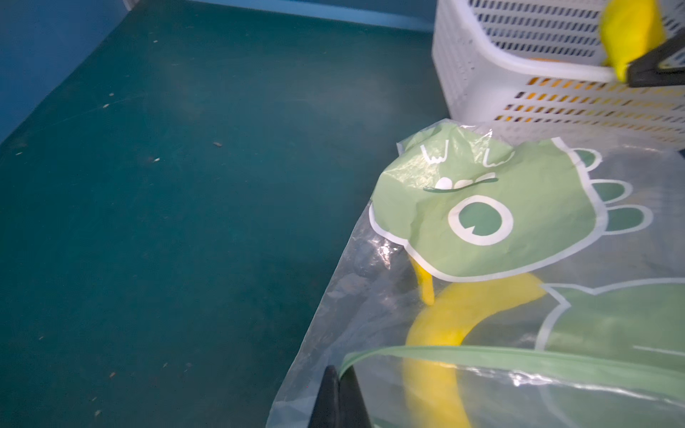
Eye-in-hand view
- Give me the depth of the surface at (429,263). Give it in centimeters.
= 16.4
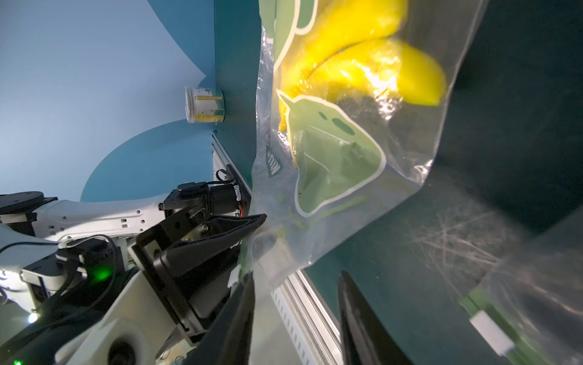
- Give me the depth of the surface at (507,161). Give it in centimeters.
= 9.9
